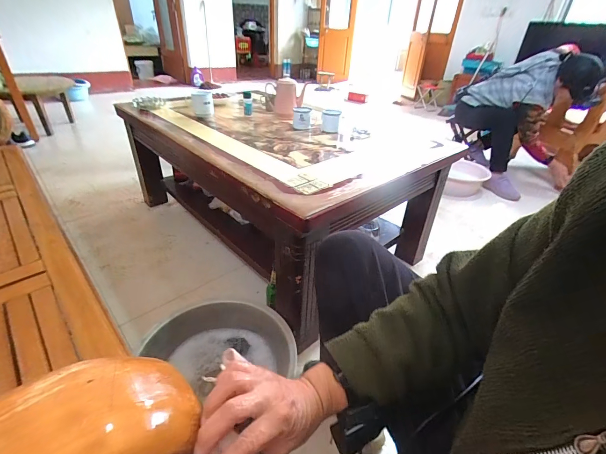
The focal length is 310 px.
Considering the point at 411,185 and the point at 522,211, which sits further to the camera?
the point at 522,211

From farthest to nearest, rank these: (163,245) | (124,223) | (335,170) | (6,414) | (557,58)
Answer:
(557,58) → (124,223) → (163,245) → (335,170) → (6,414)

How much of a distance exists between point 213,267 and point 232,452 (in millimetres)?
1215

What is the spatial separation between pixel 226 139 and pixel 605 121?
247.8cm

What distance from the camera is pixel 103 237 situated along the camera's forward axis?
1.456m

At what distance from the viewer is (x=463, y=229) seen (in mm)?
1774

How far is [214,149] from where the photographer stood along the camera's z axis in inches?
38.76

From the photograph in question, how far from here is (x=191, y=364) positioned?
2.946ft

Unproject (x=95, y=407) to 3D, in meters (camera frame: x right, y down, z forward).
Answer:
(-0.164, 0.143, 0.244)

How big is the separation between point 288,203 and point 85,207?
1466 mm

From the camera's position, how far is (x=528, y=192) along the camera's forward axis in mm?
2096

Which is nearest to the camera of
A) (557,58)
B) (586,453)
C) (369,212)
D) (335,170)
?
(586,453)

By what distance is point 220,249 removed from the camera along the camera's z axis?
1489 millimetres

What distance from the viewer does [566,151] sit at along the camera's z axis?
84.98 inches

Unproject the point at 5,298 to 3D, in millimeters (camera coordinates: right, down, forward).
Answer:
(-623, 149, 646)

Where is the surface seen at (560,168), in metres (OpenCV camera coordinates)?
(1.813, -0.409, 2.170)

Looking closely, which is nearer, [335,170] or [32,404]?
[32,404]

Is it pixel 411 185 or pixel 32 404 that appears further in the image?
pixel 411 185

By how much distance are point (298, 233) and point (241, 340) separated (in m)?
0.442

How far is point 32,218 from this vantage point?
0.869 meters

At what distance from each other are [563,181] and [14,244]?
290.4 cm

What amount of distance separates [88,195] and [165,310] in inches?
42.51

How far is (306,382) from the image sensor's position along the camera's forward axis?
0.362 meters
